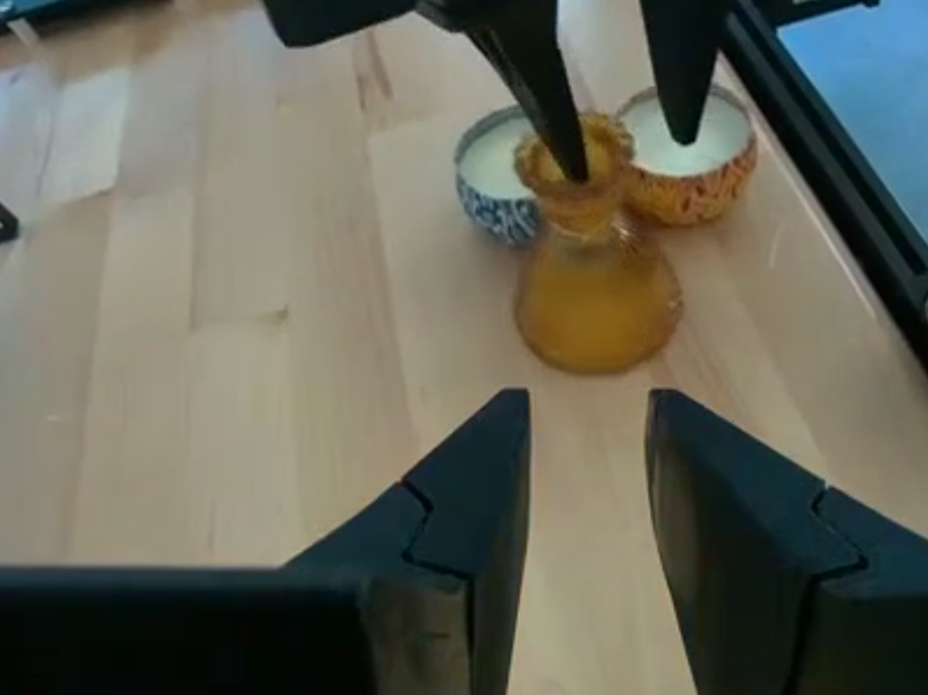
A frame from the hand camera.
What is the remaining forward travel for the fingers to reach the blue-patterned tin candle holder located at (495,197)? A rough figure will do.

21 centimetres

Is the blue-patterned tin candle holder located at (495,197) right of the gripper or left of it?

left

